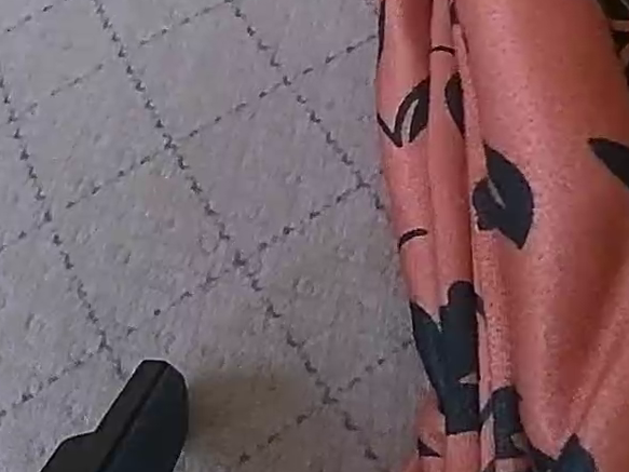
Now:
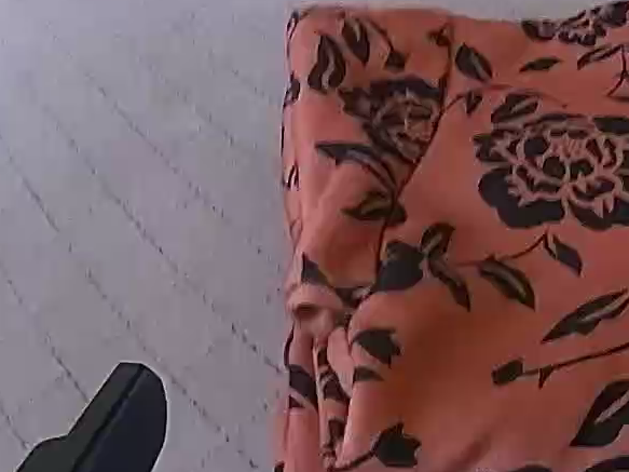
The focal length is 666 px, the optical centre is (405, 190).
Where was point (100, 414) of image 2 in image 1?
on the gripper
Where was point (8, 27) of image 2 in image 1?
out of view
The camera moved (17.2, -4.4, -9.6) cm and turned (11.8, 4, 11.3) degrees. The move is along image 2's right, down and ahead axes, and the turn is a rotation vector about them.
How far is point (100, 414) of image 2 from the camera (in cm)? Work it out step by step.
In image 1: it moves with the camera, so can't triangulate
Depth by eye ≈ 9.0 cm
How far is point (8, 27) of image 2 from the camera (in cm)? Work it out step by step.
In image 1: out of view, so can't triangulate
Depth by eye ≈ 41.5 cm
